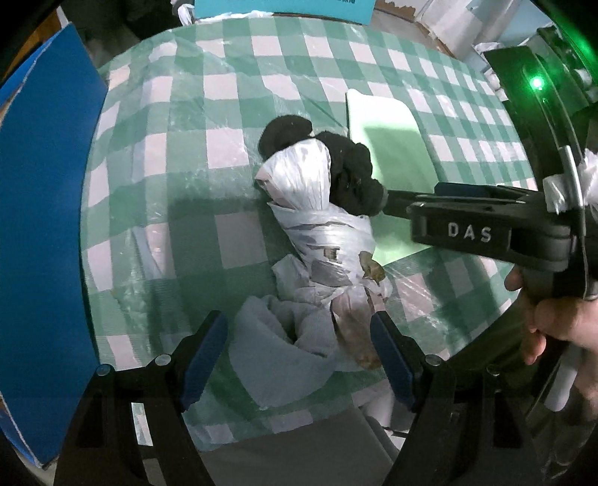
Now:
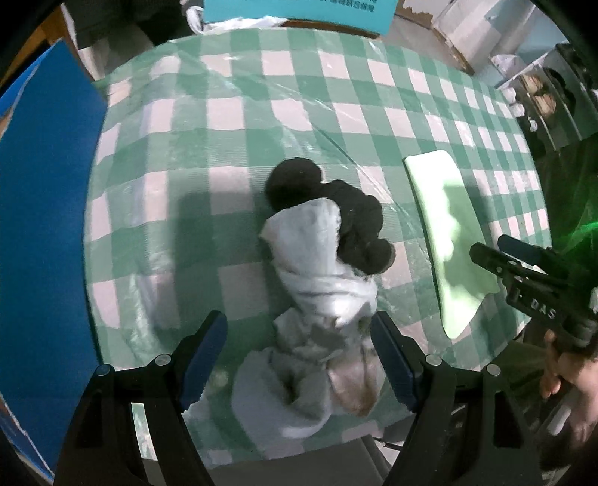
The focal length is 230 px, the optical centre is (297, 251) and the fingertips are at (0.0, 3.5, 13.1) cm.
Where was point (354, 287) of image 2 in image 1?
[351, 221]
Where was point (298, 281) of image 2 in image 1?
[294, 215]
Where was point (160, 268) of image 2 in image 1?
[157, 218]
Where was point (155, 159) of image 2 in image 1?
[155, 123]
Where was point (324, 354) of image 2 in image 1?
[327, 293]
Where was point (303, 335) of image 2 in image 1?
[303, 279]
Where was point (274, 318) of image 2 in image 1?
[272, 265]
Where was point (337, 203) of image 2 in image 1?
[326, 145]
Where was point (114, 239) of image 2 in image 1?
[112, 200]
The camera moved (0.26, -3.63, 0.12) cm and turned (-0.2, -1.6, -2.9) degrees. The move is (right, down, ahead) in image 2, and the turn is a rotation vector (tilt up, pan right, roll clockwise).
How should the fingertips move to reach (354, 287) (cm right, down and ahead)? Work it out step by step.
Match in image 1: (351, 221)
Lens distortion: small
With the camera's turn undone = (351, 221) rotated by (0.2, 1.6, 2.9) degrees = (359, 223)
Disparity in y = 223 - 287 = -64 px
Pixels from centre = 223 - 251 = -28 px
Depth = (focal length * move down - pixels from centre * move ahead) / disparity = (230 * (-3.63) - (-28) * 0.12) / (-64) = (-834.9 - (-3.36)) / (-64) = -831.54 / (-64) = 13.0 cm
Right of the camera = (x - centre x) * depth / focal length = (354 - 297) * 13.0 / 230 = 3.2 cm
Down from the camera = (y - centre y) * depth / focal length = (287 - 251) * 13.0 / 230 = 2.0 cm
From the fingertips = (right, down, depth) - fingertips = (3.2, 2.0, 13.0) - (0.0, 3.5, 13.1) = (3.2, -1.5, -0.1) cm
If I closed now, would that point be between the fingertips? maybe
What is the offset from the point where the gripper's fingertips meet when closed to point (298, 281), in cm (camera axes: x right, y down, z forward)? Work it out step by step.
Match in image 1: (294, 215)
Lens distortion: small
With the camera's turn undone = (294, 215) rotated by (0.2, 1.6, 2.9) degrees = (302, 214)
Disparity in y = 214 - 281 = -67 px
Pixels from centre = 214 - 251 = -37 px
Depth = (focal length * move down - pixels from centre * move ahead) / disparity = (230 * (-3.63) - (-37) * 0.12) / (-67) = (-834.9 - (-4.44)) / (-67) = -830.46 / (-67) = 12.4 cm
Right of the camera = (x - centre x) * depth / focal length = (298 - 297) * 12.4 / 230 = 0.1 cm
Down from the camera = (y - centre y) * depth / focal length = (281 - 251) * 12.4 / 230 = 1.6 cm
From the fingertips = (right, down, depth) - fingertips = (0.1, 1.6, 12.4) - (0.0, 3.5, 13.1) = (0.1, -1.9, -0.7) cm
If I closed now, would that point be between the fingertips? no
